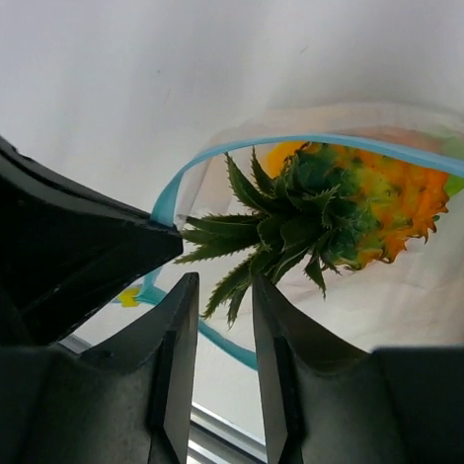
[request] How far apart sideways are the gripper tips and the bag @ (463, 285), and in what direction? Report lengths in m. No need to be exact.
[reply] 0.21 m to the right.
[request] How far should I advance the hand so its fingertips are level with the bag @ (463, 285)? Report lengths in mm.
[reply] ~98 mm.
